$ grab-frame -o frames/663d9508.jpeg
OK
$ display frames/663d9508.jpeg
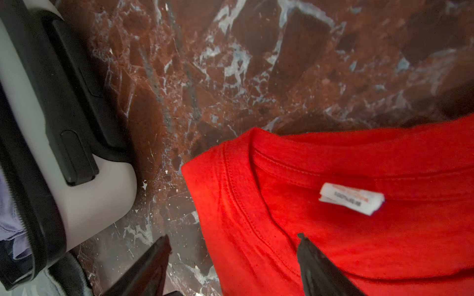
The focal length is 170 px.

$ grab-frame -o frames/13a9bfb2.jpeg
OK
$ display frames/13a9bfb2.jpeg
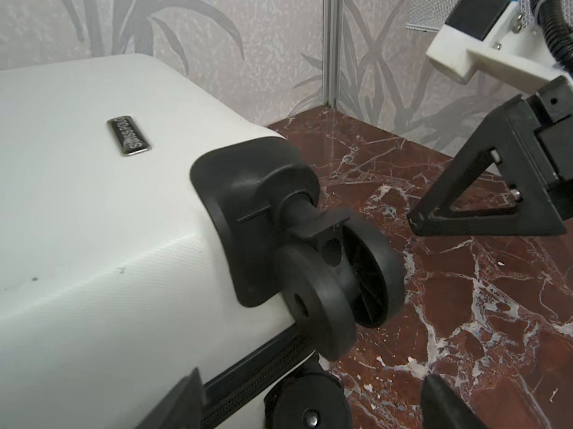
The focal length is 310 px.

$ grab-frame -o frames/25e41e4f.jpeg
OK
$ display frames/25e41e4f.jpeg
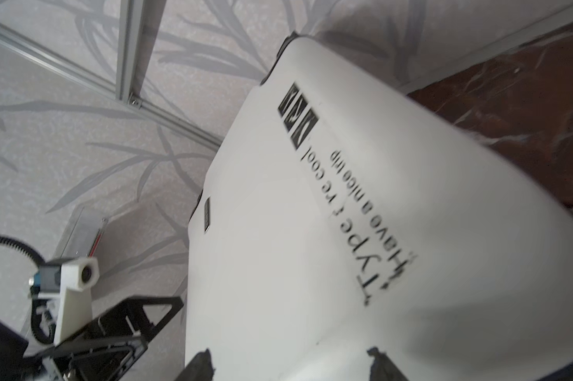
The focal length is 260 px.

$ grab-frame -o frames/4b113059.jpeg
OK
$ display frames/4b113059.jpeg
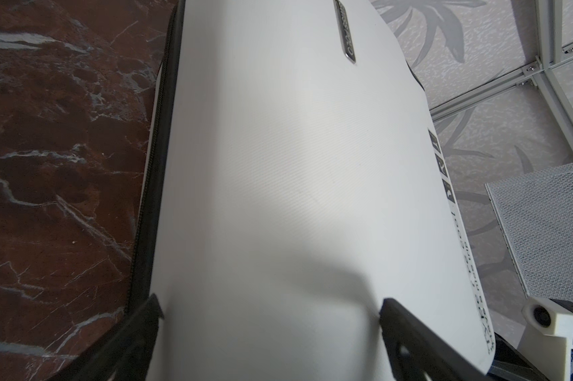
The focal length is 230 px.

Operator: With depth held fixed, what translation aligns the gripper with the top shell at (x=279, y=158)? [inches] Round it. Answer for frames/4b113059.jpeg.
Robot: Right 0 in, then up 2 in
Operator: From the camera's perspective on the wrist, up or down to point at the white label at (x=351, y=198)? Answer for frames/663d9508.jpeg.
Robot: Up
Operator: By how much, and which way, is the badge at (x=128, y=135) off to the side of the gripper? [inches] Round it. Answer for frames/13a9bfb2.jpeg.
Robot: Left 4 in
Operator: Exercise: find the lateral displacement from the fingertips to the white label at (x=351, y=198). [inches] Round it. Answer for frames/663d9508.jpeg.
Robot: Right 3 in
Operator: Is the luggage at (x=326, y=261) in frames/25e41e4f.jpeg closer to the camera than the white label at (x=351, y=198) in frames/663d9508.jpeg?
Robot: Nope
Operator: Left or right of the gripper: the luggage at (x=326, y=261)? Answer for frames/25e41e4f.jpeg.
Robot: Right
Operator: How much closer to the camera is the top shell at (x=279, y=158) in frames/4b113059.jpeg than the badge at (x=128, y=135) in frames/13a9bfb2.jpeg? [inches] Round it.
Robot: 4 in
